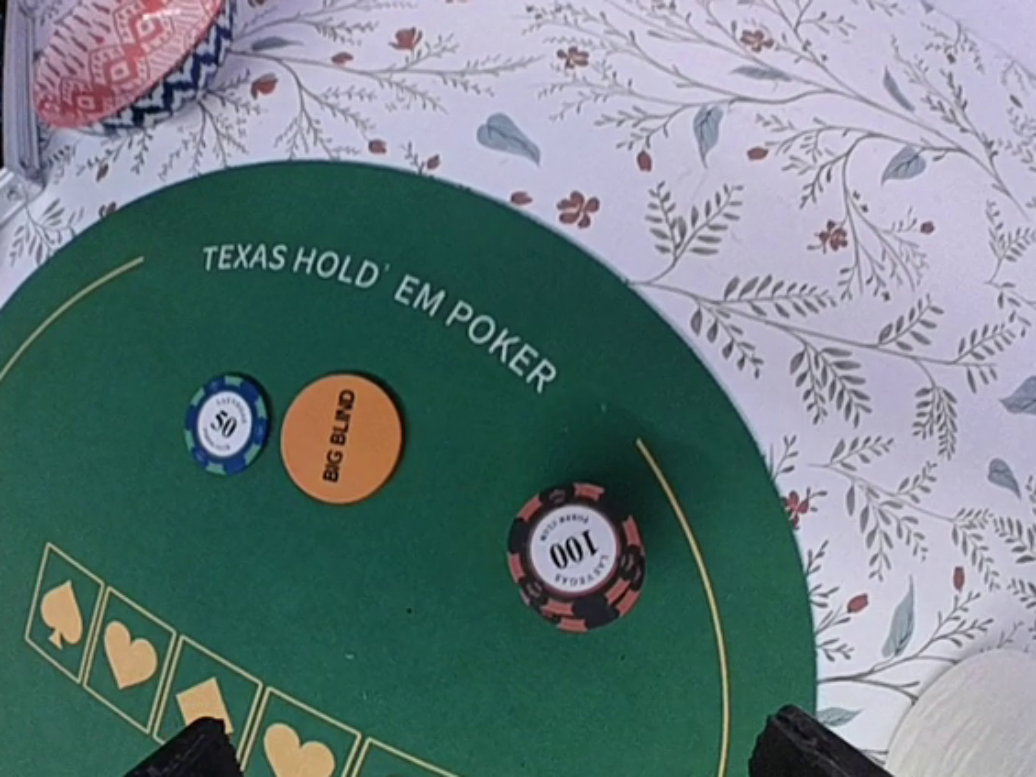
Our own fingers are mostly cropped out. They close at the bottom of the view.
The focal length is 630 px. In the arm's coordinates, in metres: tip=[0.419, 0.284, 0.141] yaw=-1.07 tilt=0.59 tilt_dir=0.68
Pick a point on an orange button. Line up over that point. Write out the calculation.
Orange button: pixel (341, 426)
Spot straight below the gripper: (538, 630)
Offset right in the image ≈ -0.071 m
Offset up in the image ≈ 0.076 m
Image right, in the arm's axes = (cos(yaw), sin(yaw)) = (cos(-1.07), sin(-1.07)) = (0.480, -0.877)
Image up, in the arm's axes = (-sin(yaw), cos(yaw)) = (0.877, 0.480)
Move = offset right · image right + offset up · image up = -0.071 · (0.480, -0.877) + 0.076 · (0.877, 0.480) = (0.033, 0.099) m
New position = tip + move = (0.419, 0.284) + (0.033, 0.099) = (0.452, 0.383) m
Distance to move = √(0.033² + 0.099²) = 0.104 m
Lined up already (within 0.02 m)? 0.104 ≥ 0.02, so no
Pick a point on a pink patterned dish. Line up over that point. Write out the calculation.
Pink patterned dish: pixel (112, 50)
Spot straight below the gripper: (538, 630)
Offset right in the image ≈ -0.215 m
Offset up in the image ≈ 0.290 m
Image right, in the arm's axes = (cos(yaw), sin(yaw)) = (cos(-1.07), sin(-1.07)) = (0.480, -0.877)
Image up, in the arm's axes = (-sin(yaw), cos(yaw)) = (0.877, 0.480)
Move = offset right · image right + offset up · image up = -0.215 · (0.480, -0.877) + 0.290 · (0.877, 0.480) = (0.151, 0.328) m
New position = tip + move = (0.419, 0.284) + (0.151, 0.328) = (0.570, 0.612) m
Distance to move = √(0.151² + 0.328²) = 0.361 m
Lined up already (within 0.02 m)? 0.361 ≥ 0.02, so no
